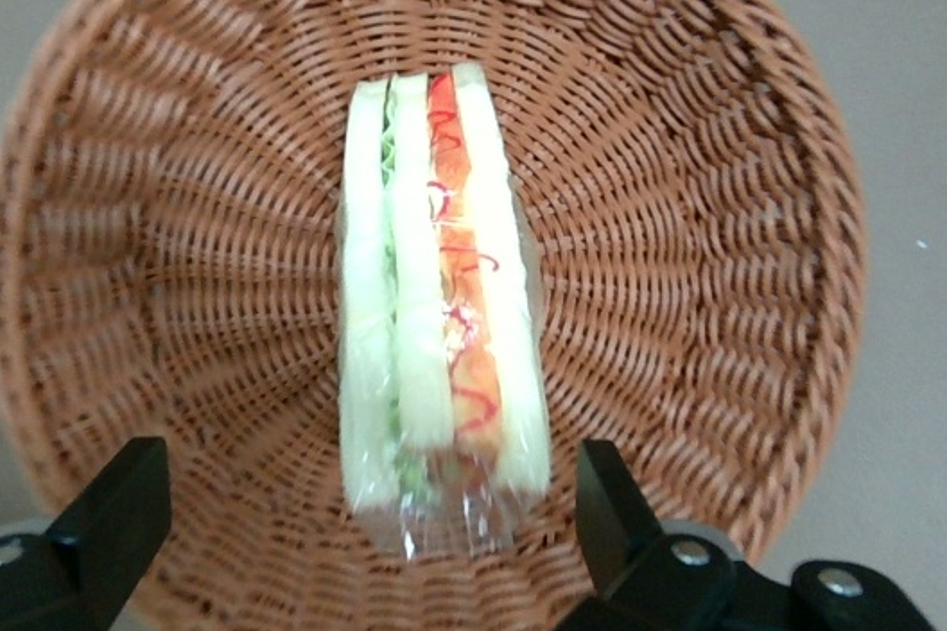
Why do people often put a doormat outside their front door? It lets people wipe dirt and water off their shoes before they step inside.
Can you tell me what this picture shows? A sandwich in clear plastic wrapping lies in a round woven basket, with two black gripper fingers reaching in from the bottom of the view.
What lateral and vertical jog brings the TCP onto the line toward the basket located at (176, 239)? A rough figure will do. 85 mm left / 30 mm up
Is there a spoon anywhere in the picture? No, there is no spoon in view.
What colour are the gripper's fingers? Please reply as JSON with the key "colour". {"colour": "black"}
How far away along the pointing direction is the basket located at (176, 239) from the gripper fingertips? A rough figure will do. 111 mm
